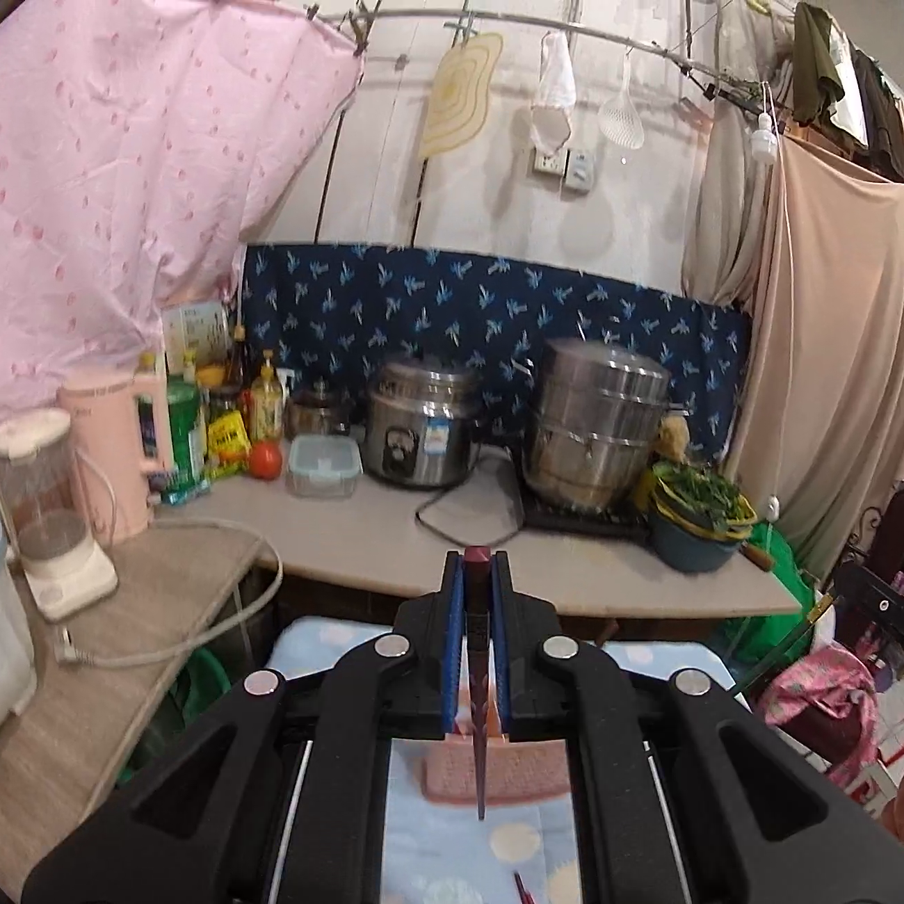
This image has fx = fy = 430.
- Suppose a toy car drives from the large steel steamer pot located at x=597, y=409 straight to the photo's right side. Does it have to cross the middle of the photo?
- No.
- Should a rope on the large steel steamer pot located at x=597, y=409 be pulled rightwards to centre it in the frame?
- No.
